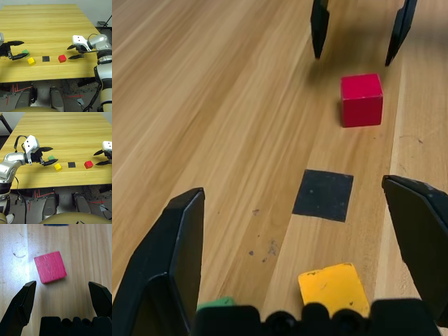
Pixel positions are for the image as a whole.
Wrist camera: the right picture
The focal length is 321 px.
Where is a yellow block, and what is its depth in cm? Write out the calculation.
Position in the image: (332, 287)
Edges: (302, 302), (362, 288)
Apparent size = sqrt((362 - 302)^2 + (302 - 288)^2) = 62 px
Actual size: about 4.1 cm
Depth = focal length * actual size / apparent size = 321 * 4.1 / 62 = 21.2 cm
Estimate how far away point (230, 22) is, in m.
0.576
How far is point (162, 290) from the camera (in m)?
0.078
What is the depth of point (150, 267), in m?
0.078
